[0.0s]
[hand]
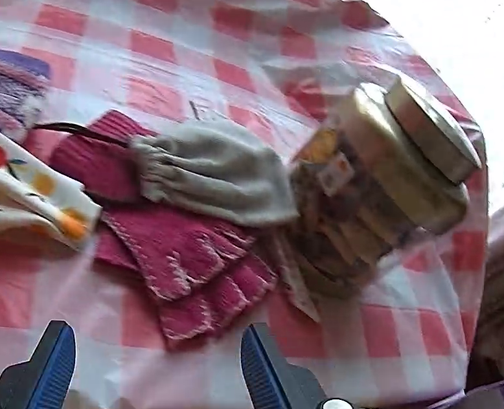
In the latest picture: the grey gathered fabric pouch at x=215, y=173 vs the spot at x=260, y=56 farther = The spot at x=260, y=56
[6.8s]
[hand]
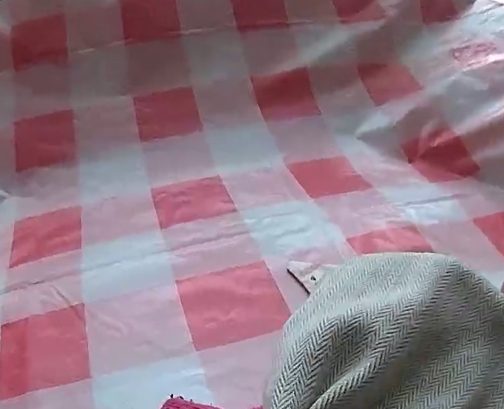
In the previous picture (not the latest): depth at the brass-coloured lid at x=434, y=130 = 10.1 inches
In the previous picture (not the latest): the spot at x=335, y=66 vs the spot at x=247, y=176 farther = The spot at x=335, y=66
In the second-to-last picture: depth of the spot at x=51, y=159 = 9.8 inches
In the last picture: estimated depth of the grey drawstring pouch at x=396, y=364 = 5.1 inches
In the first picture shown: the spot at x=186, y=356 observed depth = 9.3 inches
